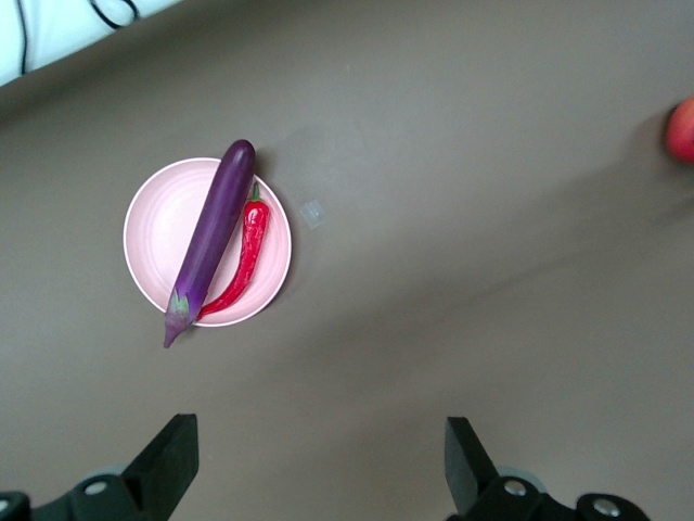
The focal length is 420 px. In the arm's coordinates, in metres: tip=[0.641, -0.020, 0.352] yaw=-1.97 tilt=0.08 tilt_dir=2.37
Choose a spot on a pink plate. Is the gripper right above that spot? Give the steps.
Pink plate: pixel (165, 208)
Going straight down, the gripper lands at: (350, 269)
Gap right in the image ≈ -0.220 m
Gap up in the image ≈ 0.076 m
Image right, in the arm's axes = (cos(yaw), sin(yaw)) = (cos(-1.97), sin(-1.97)) = (-0.389, -0.921)
Image up, in the arm's axes = (-sin(yaw), cos(yaw)) = (0.921, -0.389)
Move = gap right × image right + gap up × image up = -0.220 × (-0.389, -0.921) + 0.076 × (0.921, -0.389) = (0.156, 0.173) m
Goal = tip + move = (0.641, -0.020) + (0.156, 0.173) = (0.797, 0.153) m
Length of the move = √(0.156² + 0.173²) = 0.233 m
Lined up (within 0.02 m)? 0.233 ≥ 0.02, so no
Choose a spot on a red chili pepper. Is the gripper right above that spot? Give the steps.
Red chili pepper: pixel (256, 212)
Going straight down, the gripper lands at: (350, 269)
Gap right in the image ≈ -0.106 m
Gap up in the image ≈ 0.071 m
Image right, in the arm's axes = (cos(yaw), sin(yaw)) = (cos(-1.97), sin(-1.97)) = (-0.389, -0.921)
Image up, in the arm's axes = (-sin(yaw), cos(yaw)) = (0.921, -0.389)
Move = gap right × image right + gap up × image up = -0.106 × (-0.389, -0.921) + 0.071 × (0.921, -0.389) = (0.107, 0.070) m
Goal = tip + move = (0.641, -0.020) + (0.107, 0.070) = (0.748, 0.050) m
Length of the move = √(0.107² + 0.070²) = 0.128 m
Lined up (within 0.02 m)? 0.128 ≥ 0.02, so no
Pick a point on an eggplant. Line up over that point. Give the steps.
Eggplant: pixel (232, 179)
Going straight down, the gripper lands at: (350, 269)
Gap right in the image ≈ -0.123 m
Gap up in the image ≈ 0.107 m
Image right, in the arm's axes = (cos(yaw), sin(yaw)) = (cos(-1.97), sin(-1.97)) = (-0.389, -0.921)
Image up, in the arm's axes = (-sin(yaw), cos(yaw)) = (0.921, -0.389)
Move = gap right × image right + gap up × image up = -0.123 × (-0.389, -0.921) + 0.107 × (0.921, -0.389) = (0.146, 0.072) m
Goal = tip + move = (0.641, -0.020) + (0.146, 0.072) = (0.787, 0.052) m
Length of the move = √(0.146² + 0.072²) = 0.163 m
Already lined up (within 0.02 m)? 0.163 ≥ 0.02, so no
